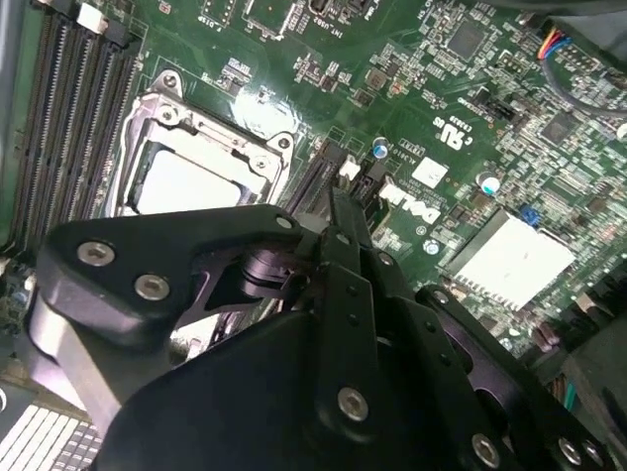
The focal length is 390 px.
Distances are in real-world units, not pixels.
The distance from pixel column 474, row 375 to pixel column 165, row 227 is 9.0 cm.
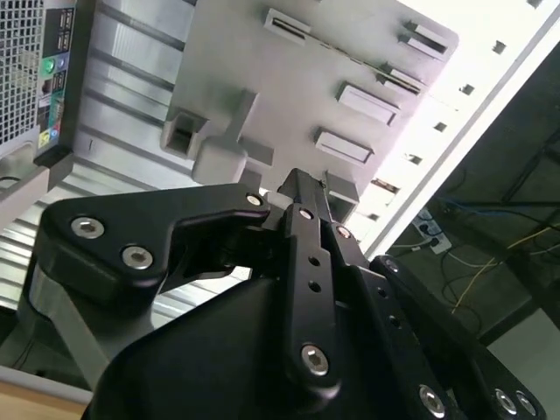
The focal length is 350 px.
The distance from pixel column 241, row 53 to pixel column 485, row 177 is 122.7 cm.
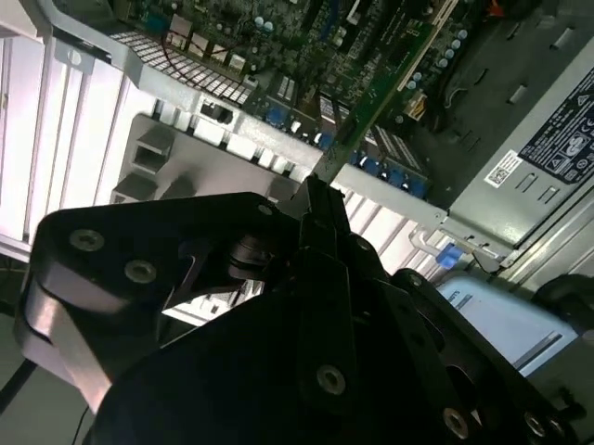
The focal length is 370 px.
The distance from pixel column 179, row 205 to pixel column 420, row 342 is 6.9 cm.
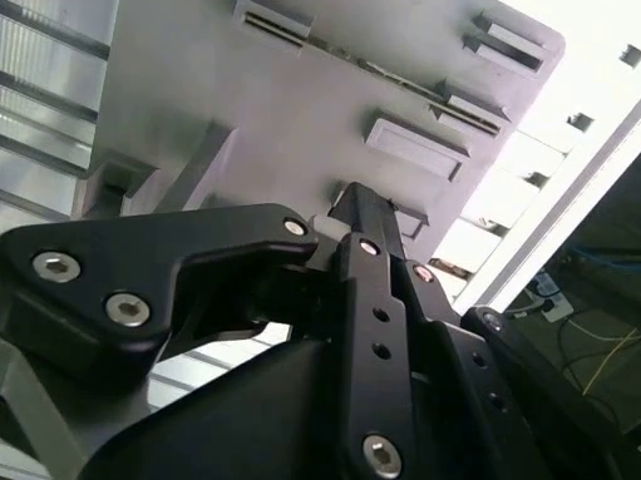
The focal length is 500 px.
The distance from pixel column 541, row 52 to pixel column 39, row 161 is 29.1 cm.
